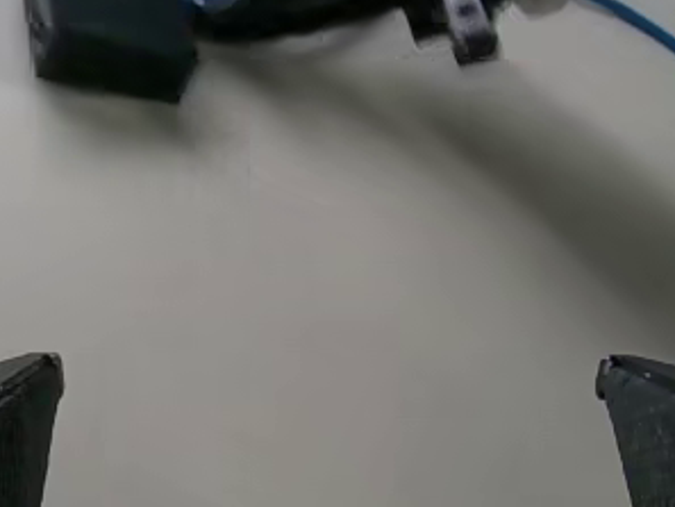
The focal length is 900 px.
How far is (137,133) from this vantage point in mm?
250

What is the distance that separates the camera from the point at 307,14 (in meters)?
0.30

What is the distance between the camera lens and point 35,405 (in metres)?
0.09

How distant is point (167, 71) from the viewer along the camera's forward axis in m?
0.26

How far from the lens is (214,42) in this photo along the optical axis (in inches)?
11.60

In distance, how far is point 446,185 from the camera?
28.9 cm

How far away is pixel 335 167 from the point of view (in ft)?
0.90

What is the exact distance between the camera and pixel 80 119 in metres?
0.24
